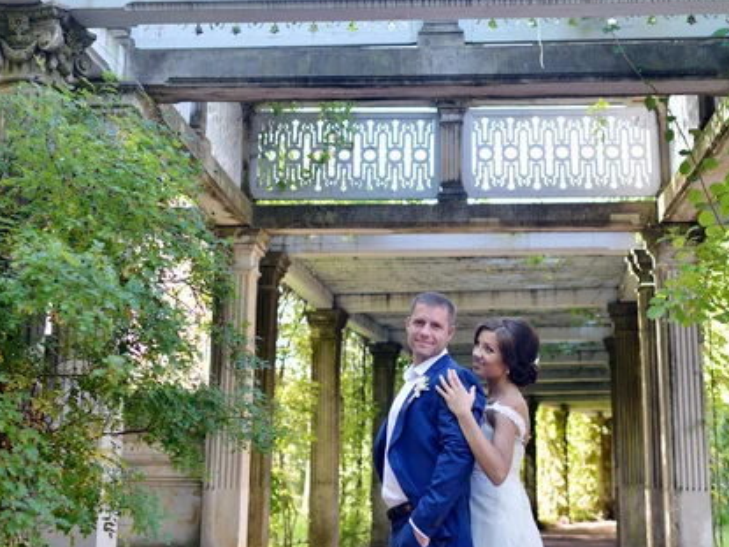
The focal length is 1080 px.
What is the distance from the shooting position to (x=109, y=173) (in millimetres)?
5424

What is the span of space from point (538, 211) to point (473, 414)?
7152mm

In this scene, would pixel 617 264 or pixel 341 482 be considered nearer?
pixel 617 264

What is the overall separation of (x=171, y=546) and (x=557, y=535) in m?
20.6

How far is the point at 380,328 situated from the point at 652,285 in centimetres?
795

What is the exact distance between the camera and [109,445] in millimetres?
6924

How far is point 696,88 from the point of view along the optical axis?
7554mm

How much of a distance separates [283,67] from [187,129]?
4.58 feet

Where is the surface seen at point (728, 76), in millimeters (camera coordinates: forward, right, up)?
(7345, 2528, 1368)

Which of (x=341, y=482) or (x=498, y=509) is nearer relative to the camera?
(x=498, y=509)

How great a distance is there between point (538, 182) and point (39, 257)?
659 centimetres

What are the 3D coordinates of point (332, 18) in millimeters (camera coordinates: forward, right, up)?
(6526, -192, 1546)

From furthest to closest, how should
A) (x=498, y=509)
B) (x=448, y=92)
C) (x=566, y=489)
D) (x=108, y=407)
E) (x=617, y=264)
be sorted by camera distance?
(x=566, y=489)
(x=617, y=264)
(x=448, y=92)
(x=108, y=407)
(x=498, y=509)

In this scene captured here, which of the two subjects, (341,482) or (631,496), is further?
(341,482)

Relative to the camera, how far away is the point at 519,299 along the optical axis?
15644mm

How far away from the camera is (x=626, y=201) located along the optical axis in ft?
35.2

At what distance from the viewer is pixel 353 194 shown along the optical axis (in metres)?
10.6

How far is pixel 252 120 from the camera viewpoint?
10843 mm

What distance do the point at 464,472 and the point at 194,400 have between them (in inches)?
112

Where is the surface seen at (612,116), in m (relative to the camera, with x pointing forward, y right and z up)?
(10.61, 2.47, 1.56)

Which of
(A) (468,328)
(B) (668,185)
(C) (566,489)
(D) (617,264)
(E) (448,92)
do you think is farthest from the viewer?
(C) (566,489)

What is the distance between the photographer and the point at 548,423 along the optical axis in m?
39.5

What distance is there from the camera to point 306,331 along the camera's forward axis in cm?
1969
